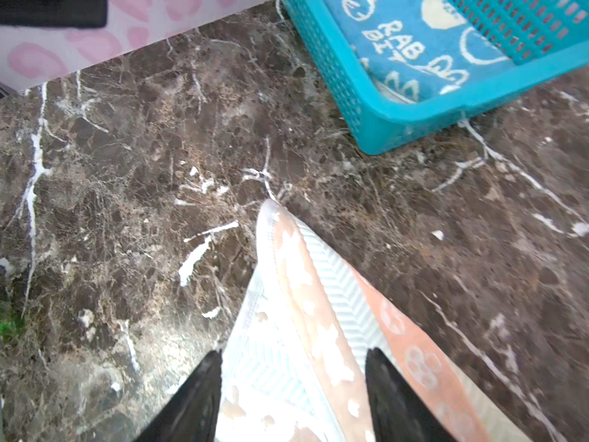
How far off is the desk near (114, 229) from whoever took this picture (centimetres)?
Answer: Approximately 25.2 centimetres
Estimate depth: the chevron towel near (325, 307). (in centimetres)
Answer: Approximately 20.8 centimetres
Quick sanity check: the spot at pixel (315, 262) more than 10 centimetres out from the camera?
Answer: Yes
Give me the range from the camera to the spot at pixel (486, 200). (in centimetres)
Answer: Approximately 25.6 centimetres
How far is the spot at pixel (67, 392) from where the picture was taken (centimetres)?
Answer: Approximately 21.0 centimetres
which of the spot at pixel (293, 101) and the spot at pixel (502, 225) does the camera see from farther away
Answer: The spot at pixel (293, 101)
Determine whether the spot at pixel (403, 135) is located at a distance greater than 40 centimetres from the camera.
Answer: No
